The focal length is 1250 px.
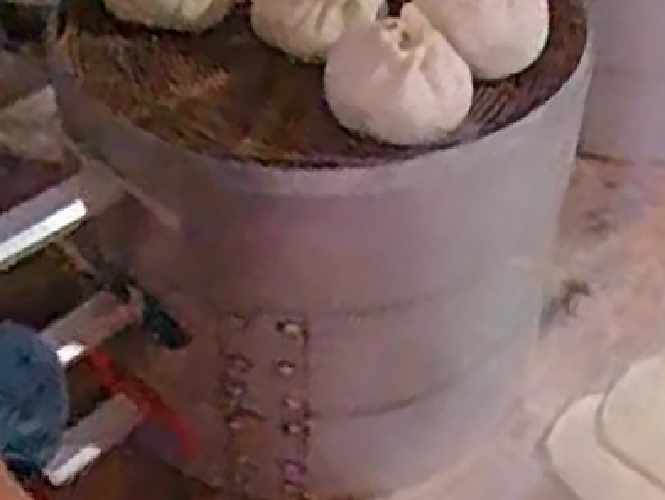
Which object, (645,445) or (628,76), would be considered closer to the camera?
(645,445)

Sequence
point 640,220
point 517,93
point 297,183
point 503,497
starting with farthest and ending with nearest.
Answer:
point 640,220 → point 503,497 → point 517,93 → point 297,183

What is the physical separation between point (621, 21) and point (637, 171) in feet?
0.366

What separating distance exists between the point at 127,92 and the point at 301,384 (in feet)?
0.558

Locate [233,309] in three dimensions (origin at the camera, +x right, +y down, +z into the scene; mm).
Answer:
(-48, 29, 615)

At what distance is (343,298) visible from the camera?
1.947 ft

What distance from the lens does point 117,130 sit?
1.941 feet

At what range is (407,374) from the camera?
64.1cm

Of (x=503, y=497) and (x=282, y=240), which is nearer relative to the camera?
(x=282, y=240)

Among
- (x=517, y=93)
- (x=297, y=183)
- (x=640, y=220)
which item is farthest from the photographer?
(x=640, y=220)

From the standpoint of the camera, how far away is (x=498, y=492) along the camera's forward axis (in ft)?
2.372

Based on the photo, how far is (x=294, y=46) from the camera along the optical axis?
63.4cm

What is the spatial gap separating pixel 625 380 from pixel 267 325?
283mm

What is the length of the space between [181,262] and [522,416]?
25.7 cm

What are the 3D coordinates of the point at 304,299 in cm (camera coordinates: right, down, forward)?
(-1.3, 2.4, 59.2)

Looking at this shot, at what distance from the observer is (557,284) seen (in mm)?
830

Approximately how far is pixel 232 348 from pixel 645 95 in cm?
47.1

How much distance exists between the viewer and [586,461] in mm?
735

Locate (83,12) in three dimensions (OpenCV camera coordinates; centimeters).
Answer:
(-13.0, -12.4, 65.6)

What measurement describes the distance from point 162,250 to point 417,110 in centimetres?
14.2

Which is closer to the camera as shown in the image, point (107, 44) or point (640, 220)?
point (107, 44)

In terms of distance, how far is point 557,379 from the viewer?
0.782m

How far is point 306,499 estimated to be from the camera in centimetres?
70.3
